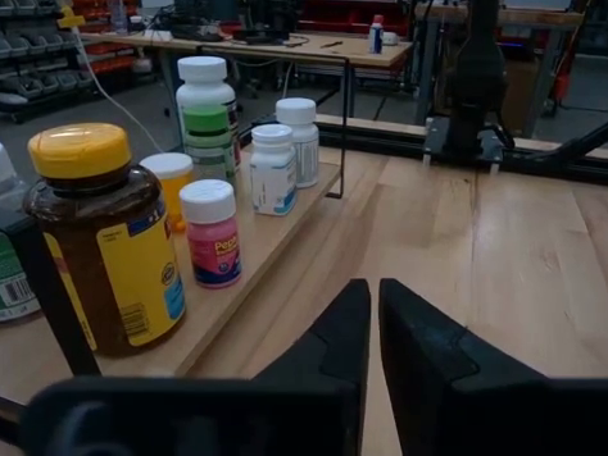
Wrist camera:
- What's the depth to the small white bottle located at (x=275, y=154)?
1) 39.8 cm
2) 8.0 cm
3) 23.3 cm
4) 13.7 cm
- 1)
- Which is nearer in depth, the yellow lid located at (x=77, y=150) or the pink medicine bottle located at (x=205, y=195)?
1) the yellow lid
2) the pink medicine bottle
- 1)
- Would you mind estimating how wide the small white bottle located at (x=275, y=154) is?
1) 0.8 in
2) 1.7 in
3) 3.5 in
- 2)
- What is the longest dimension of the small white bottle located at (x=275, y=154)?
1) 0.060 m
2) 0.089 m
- 2)
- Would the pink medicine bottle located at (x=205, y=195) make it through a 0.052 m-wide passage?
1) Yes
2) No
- 1)
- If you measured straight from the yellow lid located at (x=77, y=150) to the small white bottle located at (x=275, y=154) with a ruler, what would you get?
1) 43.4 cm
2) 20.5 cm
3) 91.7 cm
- 2)
